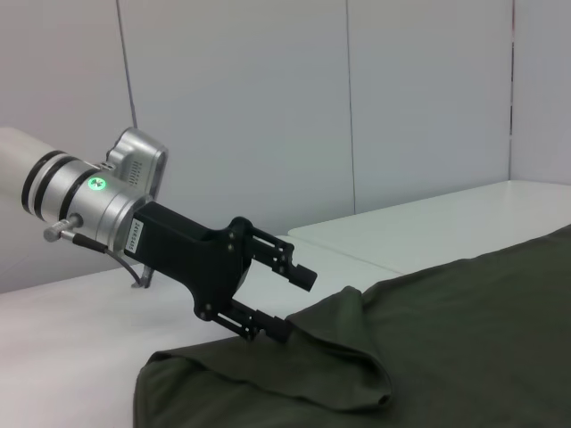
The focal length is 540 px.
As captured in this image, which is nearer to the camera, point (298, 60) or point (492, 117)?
point (298, 60)

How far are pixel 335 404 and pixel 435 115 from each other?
81.8 cm

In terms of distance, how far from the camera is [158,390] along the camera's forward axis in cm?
42.0

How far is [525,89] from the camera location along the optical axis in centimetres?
114.6

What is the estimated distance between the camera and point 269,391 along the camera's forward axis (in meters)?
0.408

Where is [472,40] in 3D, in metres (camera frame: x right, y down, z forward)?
(0.363, -0.350, 1.093)

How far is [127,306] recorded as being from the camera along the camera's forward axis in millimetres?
619

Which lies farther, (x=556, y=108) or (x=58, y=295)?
(x=556, y=108)

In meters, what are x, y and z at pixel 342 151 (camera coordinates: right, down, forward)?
(0.094, -0.118, 0.996)

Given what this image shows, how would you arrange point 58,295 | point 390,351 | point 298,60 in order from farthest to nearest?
point 298,60
point 58,295
point 390,351

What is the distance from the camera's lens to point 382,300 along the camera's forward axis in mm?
571

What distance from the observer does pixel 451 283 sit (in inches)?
23.94

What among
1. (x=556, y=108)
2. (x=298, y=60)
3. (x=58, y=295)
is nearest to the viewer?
(x=58, y=295)

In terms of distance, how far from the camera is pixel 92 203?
437 millimetres

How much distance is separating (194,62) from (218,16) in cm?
8.1

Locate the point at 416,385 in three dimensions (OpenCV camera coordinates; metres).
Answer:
(0.093, 0.128, 0.407)

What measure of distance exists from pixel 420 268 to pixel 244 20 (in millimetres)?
479

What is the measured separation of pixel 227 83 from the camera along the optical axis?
86.5 cm

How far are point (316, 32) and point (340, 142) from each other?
0.640 feet

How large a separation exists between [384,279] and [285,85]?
41.9 cm

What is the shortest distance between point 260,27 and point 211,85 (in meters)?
0.126

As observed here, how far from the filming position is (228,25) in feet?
2.777

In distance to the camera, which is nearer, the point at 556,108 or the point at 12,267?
the point at 12,267
